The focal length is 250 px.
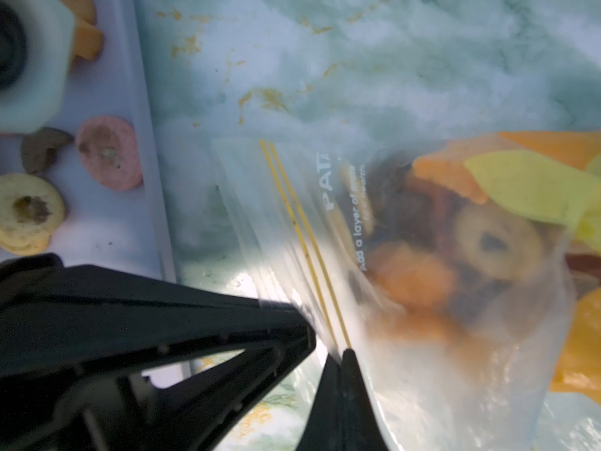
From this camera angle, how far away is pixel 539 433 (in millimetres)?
138

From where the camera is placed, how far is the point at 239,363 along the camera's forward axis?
0.092 meters

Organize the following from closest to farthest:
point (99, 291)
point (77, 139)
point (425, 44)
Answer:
point (99, 291)
point (425, 44)
point (77, 139)

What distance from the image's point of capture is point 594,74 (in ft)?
0.300

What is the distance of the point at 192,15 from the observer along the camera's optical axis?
0.112m

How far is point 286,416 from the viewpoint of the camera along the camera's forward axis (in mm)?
174

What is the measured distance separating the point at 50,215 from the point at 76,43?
0.256ft

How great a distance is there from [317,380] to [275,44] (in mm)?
172

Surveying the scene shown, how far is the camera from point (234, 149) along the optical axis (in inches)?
4.94

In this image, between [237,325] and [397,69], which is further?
[397,69]

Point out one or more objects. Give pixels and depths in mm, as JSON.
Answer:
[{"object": "tray", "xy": [114, 89], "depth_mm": 124}]

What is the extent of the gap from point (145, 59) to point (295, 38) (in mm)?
67

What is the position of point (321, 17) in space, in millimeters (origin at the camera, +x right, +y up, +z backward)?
(9, 82, -104)

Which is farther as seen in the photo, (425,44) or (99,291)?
(425,44)

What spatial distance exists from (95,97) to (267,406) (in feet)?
0.611

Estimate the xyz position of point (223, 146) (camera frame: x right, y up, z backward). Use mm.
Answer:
(-36, 36, -126)

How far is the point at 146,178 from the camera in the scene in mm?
132

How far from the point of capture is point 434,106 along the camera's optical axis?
0.106 m
